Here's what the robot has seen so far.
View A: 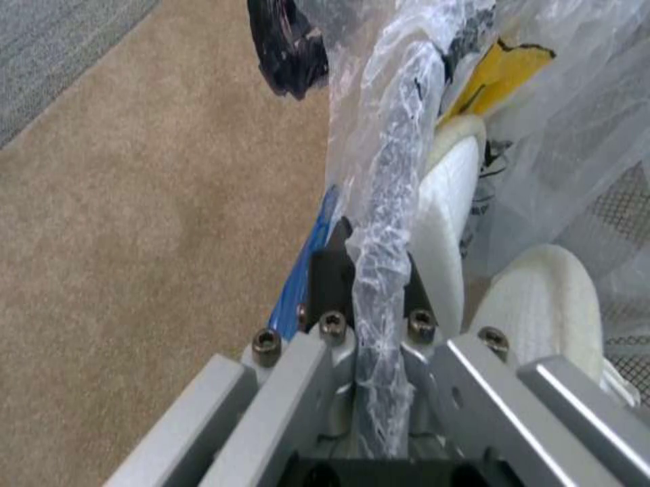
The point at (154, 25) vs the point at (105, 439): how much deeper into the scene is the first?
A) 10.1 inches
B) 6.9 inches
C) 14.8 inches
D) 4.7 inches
A
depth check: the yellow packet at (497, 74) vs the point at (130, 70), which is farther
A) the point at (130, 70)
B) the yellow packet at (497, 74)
A
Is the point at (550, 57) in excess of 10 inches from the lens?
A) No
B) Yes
A
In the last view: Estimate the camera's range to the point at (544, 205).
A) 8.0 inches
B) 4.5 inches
A
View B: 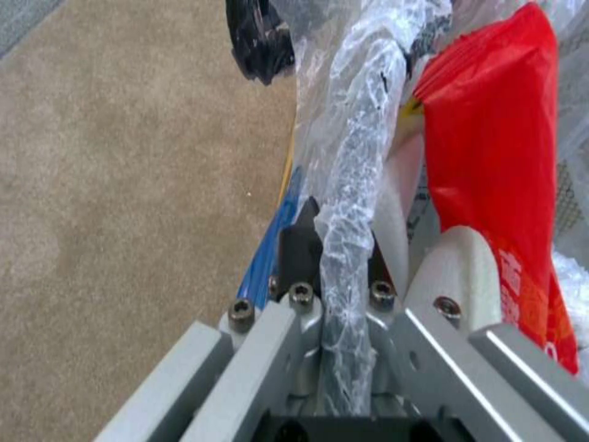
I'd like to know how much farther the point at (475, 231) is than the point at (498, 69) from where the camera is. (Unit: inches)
0.9 inches
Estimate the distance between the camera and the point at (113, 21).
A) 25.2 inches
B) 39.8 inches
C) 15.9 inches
A
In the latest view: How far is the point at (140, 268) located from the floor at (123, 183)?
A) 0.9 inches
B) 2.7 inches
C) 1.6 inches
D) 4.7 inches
D
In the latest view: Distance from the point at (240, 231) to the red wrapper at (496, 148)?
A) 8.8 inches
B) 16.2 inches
B
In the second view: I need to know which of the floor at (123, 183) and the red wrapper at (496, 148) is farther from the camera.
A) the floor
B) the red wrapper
A
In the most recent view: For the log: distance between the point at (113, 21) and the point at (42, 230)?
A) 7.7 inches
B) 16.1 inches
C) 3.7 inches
B
